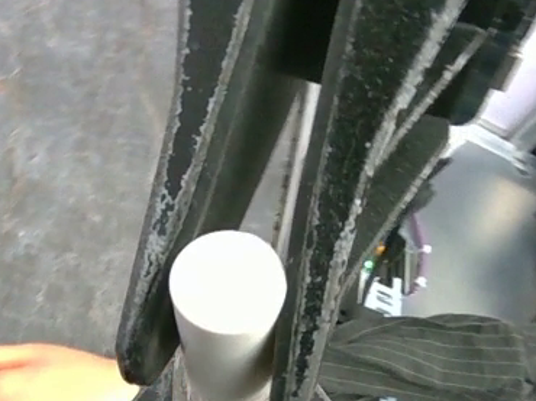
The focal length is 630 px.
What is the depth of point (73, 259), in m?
0.471
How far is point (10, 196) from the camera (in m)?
0.477
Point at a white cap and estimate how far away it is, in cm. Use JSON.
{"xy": [225, 278], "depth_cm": 8.3}
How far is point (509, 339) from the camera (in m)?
0.520
